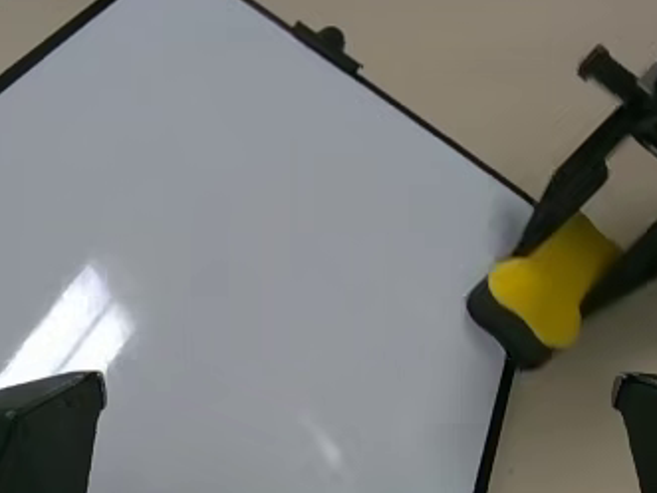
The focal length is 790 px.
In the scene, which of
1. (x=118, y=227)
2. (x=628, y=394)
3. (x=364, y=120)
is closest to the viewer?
(x=628, y=394)

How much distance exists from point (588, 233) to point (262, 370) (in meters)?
0.148

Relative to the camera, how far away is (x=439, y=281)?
0.309m

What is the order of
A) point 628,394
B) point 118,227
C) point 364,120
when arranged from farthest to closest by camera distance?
1. point 364,120
2. point 118,227
3. point 628,394

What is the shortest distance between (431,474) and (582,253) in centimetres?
11.3

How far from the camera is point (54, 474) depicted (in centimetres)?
8.0

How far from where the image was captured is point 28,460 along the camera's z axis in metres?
0.073

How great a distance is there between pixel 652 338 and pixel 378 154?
13.4 cm

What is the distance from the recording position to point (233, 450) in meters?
0.223

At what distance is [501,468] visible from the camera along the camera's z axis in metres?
0.280

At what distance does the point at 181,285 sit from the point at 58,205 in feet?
0.146

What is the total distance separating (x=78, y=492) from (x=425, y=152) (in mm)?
279

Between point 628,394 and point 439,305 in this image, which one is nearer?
point 628,394

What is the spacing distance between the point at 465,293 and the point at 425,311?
0.024 metres

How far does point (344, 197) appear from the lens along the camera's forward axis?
0.309 metres

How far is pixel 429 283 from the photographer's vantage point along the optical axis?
1.001 ft

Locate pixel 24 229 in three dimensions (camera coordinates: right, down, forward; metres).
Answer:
(-0.089, -0.005, 0.227)

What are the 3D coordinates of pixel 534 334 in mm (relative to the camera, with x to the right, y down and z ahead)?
(77, 34, 291)

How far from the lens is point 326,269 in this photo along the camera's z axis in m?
0.284

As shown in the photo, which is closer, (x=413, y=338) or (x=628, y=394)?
(x=628, y=394)

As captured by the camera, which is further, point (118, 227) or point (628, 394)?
point (118, 227)

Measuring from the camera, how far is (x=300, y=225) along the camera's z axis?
11.39 inches

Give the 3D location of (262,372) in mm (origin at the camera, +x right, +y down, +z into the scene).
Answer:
(-21, 40, 244)
